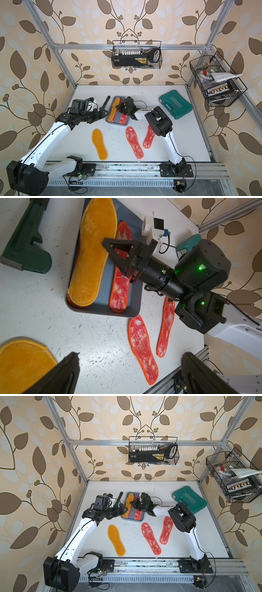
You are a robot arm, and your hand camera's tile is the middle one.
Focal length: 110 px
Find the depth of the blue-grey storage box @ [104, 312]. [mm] 276 millimeters
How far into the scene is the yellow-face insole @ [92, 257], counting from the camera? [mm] 237 millimeters
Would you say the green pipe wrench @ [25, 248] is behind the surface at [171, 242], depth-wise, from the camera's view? nope
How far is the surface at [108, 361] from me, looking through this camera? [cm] 28.5 centimeters
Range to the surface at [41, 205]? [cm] 20.3 centimeters
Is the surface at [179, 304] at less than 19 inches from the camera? yep
